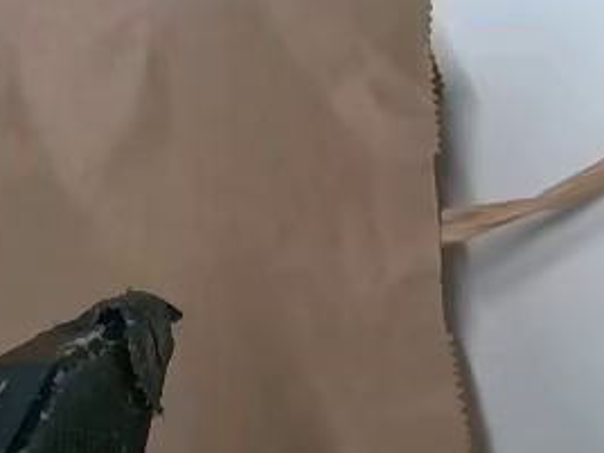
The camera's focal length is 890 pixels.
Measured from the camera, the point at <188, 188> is 15.4 cm away.
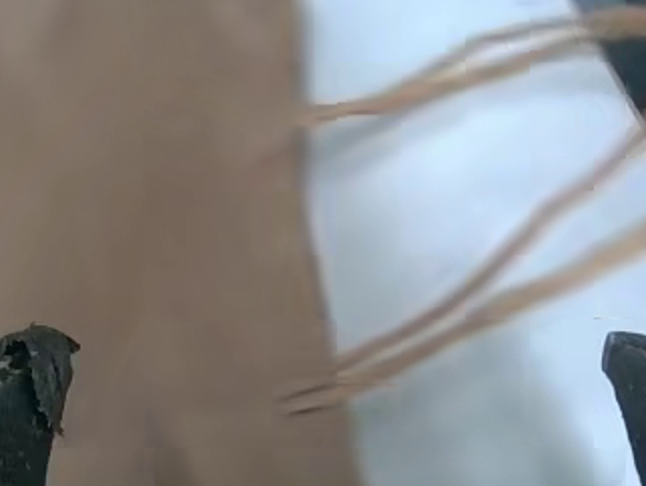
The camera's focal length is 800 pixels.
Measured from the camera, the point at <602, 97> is 18.9 cm away.
